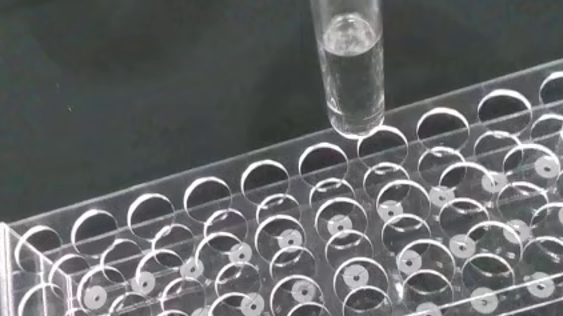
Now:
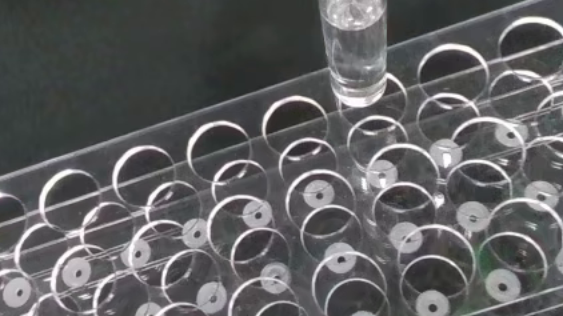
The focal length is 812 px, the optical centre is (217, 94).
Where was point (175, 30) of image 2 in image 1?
[226, 93]
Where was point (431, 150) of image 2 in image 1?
[430, 191]
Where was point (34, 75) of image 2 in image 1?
[111, 126]
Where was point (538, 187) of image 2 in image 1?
[513, 223]
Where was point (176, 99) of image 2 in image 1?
[226, 148]
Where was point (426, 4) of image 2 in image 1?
[428, 79]
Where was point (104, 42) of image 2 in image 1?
[169, 101]
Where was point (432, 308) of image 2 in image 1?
out of view
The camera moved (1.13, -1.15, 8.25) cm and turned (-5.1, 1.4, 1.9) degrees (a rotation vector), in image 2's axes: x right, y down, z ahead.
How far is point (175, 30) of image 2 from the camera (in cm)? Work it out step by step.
In image 1: (226, 93)
Lens distortion: small
Corrected for the turn = (226, 93) rotated by (5.1, -1.4, -1.9) degrees = (205, 21)
Parallax in x = 205 - 175 = 30 px
Pixels from centre = 205 - 217 = -12 px
Depth = (focal length * move right - pixels from centre * move ahead) / parallax = (812 * 1.13 - (-12) * 8.25) / 30 = (917.56 - (-99)) / 30 = 1016.56 / 30 = 33.9 cm
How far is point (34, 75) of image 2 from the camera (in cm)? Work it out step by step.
In image 1: (111, 126)
Lens distortion: small
Corrected for the turn = (111, 126) rotated by (5.1, -1.4, -1.9) degrees = (91, 58)
Parallax in x = 91 - 34 = 57 px
Pixels from centre = 91 - 217 = -126 px
Depth = (focal length * move right - pixels from centre * move ahead) / parallax = (812 * 1.13 - (-126) * 8.25) / 57 = (917.56 - (-1039.5)) / 57 = 1957.06 / 57 = 34.3 cm
